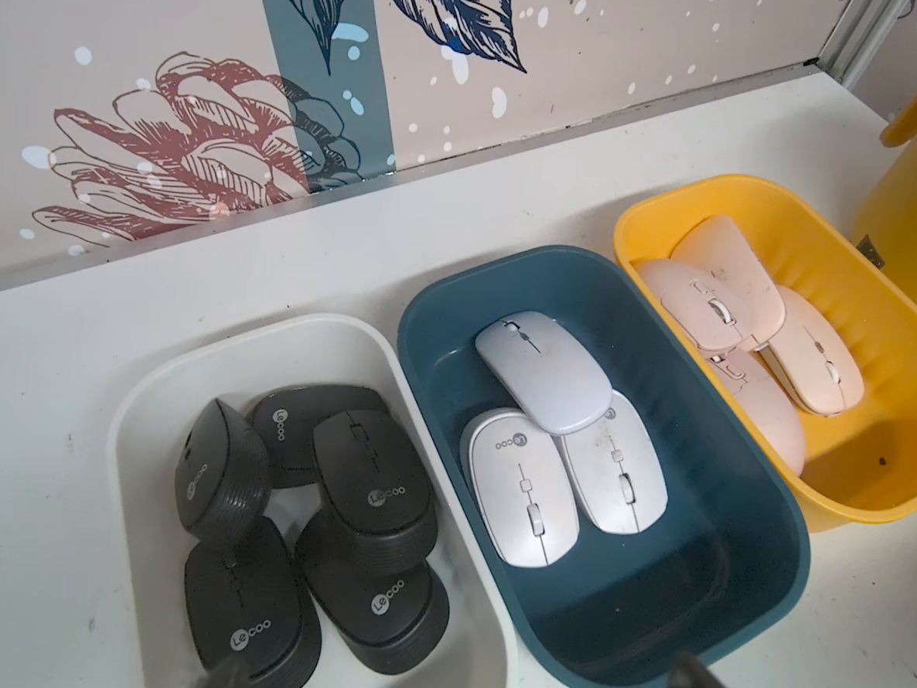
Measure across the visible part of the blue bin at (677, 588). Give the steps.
True size ≈ 24.7 cm
Opposite edges: (483, 265), (712, 662)
Size in pixels = √((712 − 483)² + (662 − 265)²) = 458 px
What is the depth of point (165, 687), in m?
0.24
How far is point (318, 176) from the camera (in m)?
0.50
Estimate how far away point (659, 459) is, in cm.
35.1
